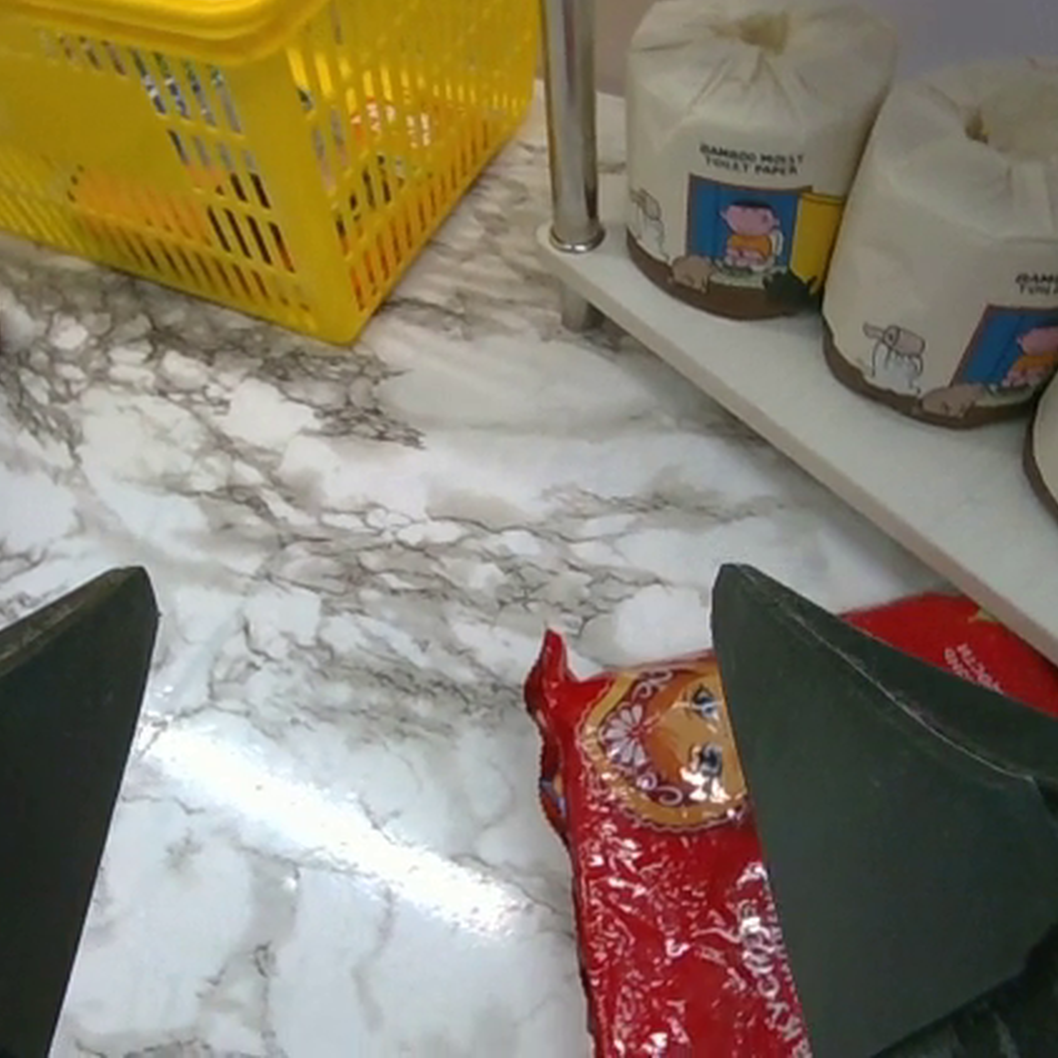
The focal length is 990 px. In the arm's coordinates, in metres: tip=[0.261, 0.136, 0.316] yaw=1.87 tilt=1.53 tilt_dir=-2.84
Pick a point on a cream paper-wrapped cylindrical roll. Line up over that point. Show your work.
Cream paper-wrapped cylindrical roll: pixel (1016, 179)
Going straight down, the gripper lands at: (542, 978)
Gap right in the image ≈ 0.197 m
Gap up in the image ≈ 0.225 m
Image right, in the arm's axes = (cos(yaw), sin(yaw)) = (cos(1.87), sin(1.87)) = (-0.295, 0.956)
Image up, in the arm's axes = (-sin(yaw), cos(yaw)) = (-0.956, -0.295)
Move = gap right * image right + gap up * image up = 0.197 * (-0.295, 0.956) + 0.225 * (-0.956, -0.295) = (-0.273, 0.122) m
New position = tip + move = (0.261, 0.136) + (-0.273, 0.122) = (-0.012, 0.258) m
Distance to move = sqrt((-0.273)^2 + 0.122^2) = 0.299 m
Lined up before the move (within 0.02 m)? 0.299 >= 0.02, so no
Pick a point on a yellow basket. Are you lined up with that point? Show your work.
Yellow basket: pixel (224, 78)
Going straight down, the gripper lands at: (542, 978)
Gap right in the image ≈ -0.106 m
Gap up in the image ≈ 0.306 m
Image right, in the arm's axes = (cos(yaw), sin(yaw)) = (cos(1.87), sin(1.87)) = (-0.295, 0.956)
Image up, in the arm's axes = (-sin(yaw), cos(yaw)) = (-0.956, -0.295)
Move = gap right * image right + gap up * image up = -0.106 * (-0.295, 0.956) + 0.306 * (-0.956, -0.295) = (-0.261, -0.192) m
New position = tip + move = (0.261, 0.136) + (-0.261, -0.192) = (0.000, -0.056) m
Distance to move = sqrt((-0.261)^2 + (-0.192)^2) = 0.324 m
Lined up (within 0.02 m)? 0.324 >= 0.02, so no
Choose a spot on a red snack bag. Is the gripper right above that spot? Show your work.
Red snack bag: pixel (643, 783)
Going straight down, the gripper lands at: (542, 978)
Gap right in the image ≈ 0.043 m
Gap up in the image ≈ 0.053 m
Image right, in the arm's axes = (cos(yaw), sin(yaw)) = (cos(1.87), sin(1.87)) = (-0.295, 0.956)
Image up, in the arm's axes = (-sin(yaw), cos(yaw)) = (-0.956, -0.295)
Move = gap right * image right + gap up * image up = 0.043 * (-0.295, 0.956) + 0.053 * (-0.956, -0.295) = (-0.063, 0.025) m
New position = tip + move = (0.261, 0.136) + (-0.063, 0.025) = (0.198, 0.161) m
Distance to move = sqrt((-0.063)^2 + 0.025^2) = 0.068 m
Lined up (within 0.02 m)? 0.068 >= 0.02, so no
